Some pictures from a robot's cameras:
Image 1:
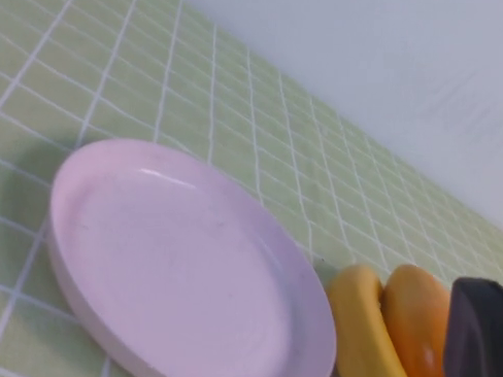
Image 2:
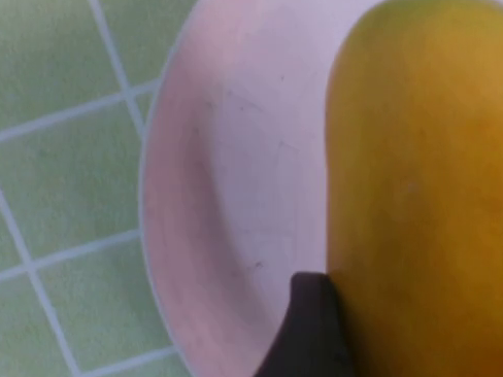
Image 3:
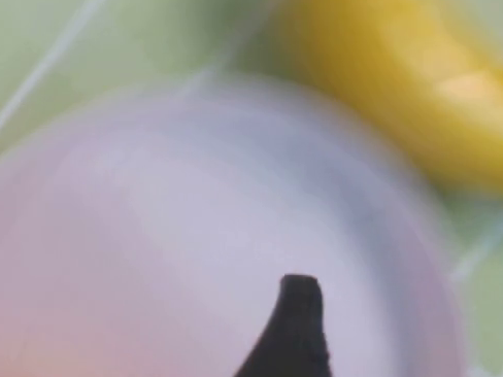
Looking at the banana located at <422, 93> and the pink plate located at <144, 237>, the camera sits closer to the banana.
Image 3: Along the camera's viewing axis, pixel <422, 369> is 0.22 meters out.
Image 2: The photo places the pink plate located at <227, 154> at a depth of 0.19 meters.
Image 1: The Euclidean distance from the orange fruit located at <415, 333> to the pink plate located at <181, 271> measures 0.14 meters.
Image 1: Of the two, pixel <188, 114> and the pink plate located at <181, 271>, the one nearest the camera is the pink plate located at <181, 271>.
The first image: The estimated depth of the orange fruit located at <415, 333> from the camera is 0.37 meters.
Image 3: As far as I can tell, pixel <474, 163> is 0.18 meters from the camera.
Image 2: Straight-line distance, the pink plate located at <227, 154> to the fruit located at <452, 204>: 0.11 meters.
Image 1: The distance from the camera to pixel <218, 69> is 0.64 meters.
